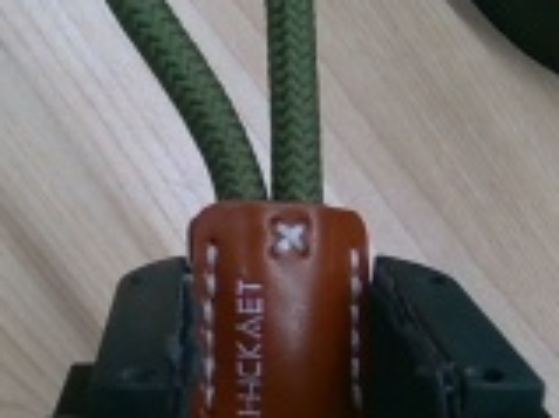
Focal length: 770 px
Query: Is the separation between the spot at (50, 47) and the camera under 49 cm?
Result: Yes
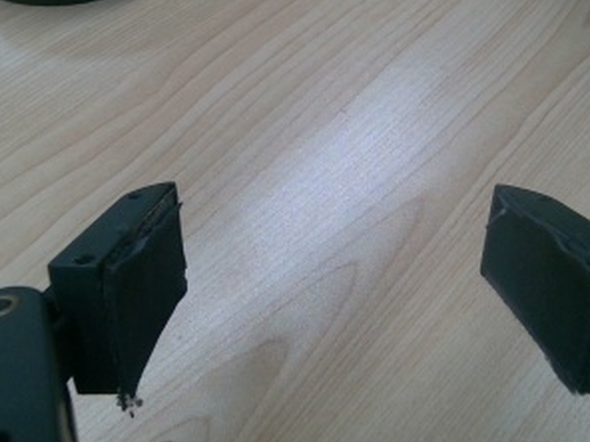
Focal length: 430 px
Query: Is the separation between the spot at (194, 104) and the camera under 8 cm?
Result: No
